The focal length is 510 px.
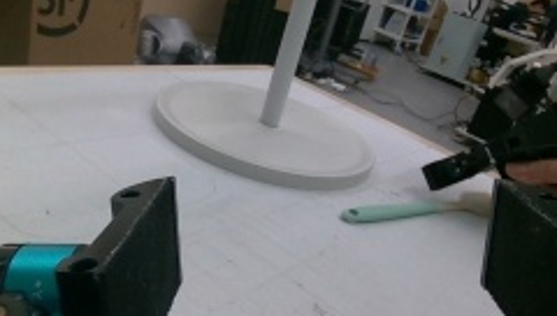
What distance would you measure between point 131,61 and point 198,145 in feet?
5.992

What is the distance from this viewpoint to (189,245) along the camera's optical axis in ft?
0.927

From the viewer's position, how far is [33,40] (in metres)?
1.661

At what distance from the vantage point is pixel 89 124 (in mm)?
392

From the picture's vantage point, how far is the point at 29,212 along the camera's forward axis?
26.9 cm

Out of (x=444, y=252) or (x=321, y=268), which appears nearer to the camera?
(x=321, y=268)

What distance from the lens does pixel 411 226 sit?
38.9cm

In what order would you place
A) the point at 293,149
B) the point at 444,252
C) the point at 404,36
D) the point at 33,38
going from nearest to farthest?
1. the point at 444,252
2. the point at 293,149
3. the point at 33,38
4. the point at 404,36

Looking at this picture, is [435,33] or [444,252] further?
[435,33]

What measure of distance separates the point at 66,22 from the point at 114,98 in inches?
57.72

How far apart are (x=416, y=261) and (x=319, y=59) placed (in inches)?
128.22

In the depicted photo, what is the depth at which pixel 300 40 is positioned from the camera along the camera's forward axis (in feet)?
1.459

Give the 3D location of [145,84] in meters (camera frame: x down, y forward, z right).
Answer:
(-0.073, 0.512, -0.134)

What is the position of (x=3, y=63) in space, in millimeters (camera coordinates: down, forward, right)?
(-313, 1714, -920)

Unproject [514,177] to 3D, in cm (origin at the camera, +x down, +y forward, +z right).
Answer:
(1.7, 41.3, 19.5)

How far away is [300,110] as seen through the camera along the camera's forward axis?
0.544 m

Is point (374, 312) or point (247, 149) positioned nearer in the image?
point (374, 312)

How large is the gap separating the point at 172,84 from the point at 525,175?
0.329 meters

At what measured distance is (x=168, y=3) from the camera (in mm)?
3121

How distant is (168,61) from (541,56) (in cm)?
221.0

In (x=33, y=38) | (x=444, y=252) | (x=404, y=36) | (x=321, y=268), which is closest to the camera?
(x=321, y=268)

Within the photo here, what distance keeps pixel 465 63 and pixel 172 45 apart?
2.859 m

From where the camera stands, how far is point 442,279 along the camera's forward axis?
1.077 feet
